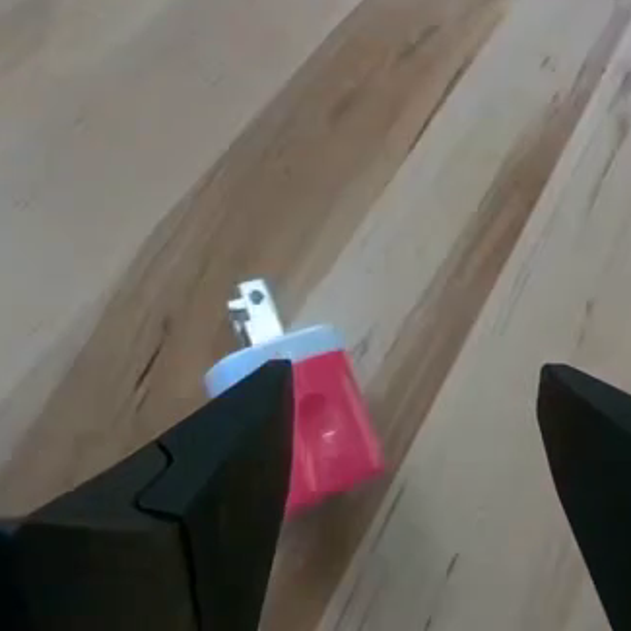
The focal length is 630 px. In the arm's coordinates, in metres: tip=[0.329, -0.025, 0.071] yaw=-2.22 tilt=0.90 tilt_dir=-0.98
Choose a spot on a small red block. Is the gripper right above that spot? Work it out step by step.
Small red block: at (321, 433)
Going straight down, the gripper lands at: (345, 441)
Offset right in the picture ~ -0.006 m
Offset up in the picture ~ 0.001 m
Picture right, in the arm's axes = (cos(yaw), sin(yaw)) = (cos(-2.22), sin(-2.22)) = (-0.605, -0.797)
Picture up, in the arm's axes = (-sin(yaw), cos(yaw)) = (0.797, -0.605)
Move = offset right * picture right + offset up * picture up = -0.006 * (-0.605, -0.797) + 0.001 * (0.797, -0.605) = (0.004, 0.004) m
New position = tip + move = (0.329, -0.025) + (0.004, 0.004) = (0.333, -0.021) m
Length of the move = sqrt(0.004**2 + 0.004**2) = 0.006 m
Lined up (within 0.02 m)? 0.006 < 0.02, so yes
